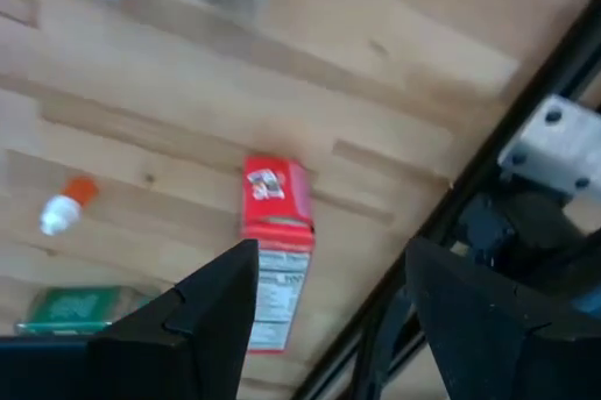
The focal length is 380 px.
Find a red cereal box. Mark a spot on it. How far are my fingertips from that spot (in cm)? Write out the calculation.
Where the fingertips would meet: pixel (341, 257), depth ≈ 10.9 cm
Red cereal box: pixel (277, 218), depth ≈ 20.7 cm
Ahead = object depth − fingertip depth = 20.7 − 10.9 = 9.8 cm
Right of the fingertips ≈ -2.5 cm
Down from the fingertips ≈ -0.5 cm
Distance = √(ahead² + right² + down²) = √(9.8² + (-2.5)² + (-0.5)²) = 10.1 cm
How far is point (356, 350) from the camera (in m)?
0.360
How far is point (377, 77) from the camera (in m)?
0.229
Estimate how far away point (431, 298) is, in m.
0.092
